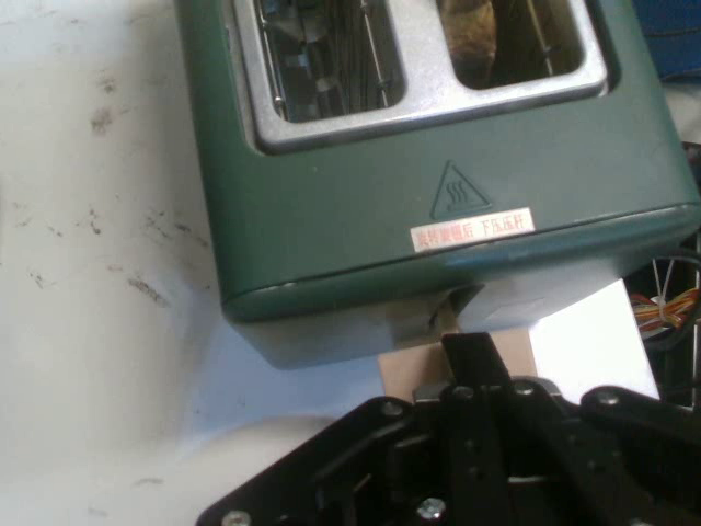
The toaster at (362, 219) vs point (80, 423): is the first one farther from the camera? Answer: no
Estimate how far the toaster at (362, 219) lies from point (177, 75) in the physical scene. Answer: 22.9 cm
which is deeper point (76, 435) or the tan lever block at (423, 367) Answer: point (76, 435)
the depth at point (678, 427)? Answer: 12.7 cm
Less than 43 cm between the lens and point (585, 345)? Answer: yes
